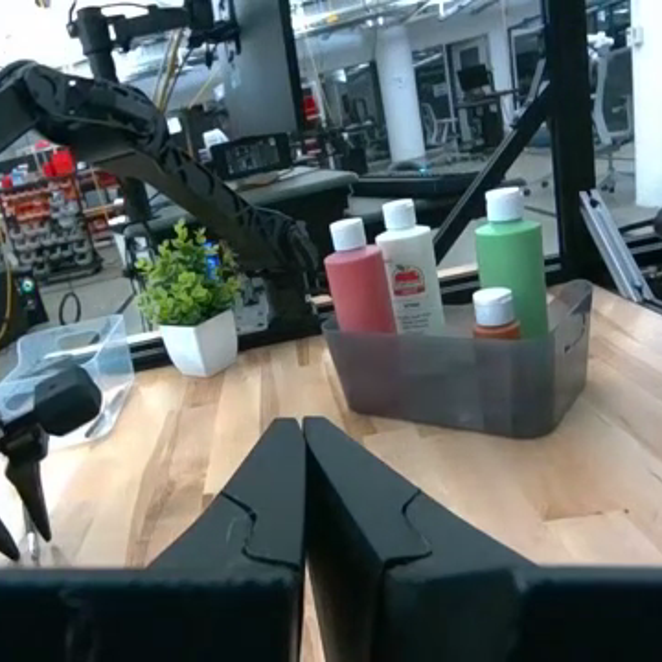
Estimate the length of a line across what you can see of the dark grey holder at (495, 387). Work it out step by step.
True size ≈ 19.7 cm
Edge pixels: (345, 392), (588, 354)
Size in pixels = √((588 − 345)² + (392 − 354)²) = 246 px
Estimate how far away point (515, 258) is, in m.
0.46
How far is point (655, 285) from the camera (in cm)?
69.0
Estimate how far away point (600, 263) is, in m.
0.71
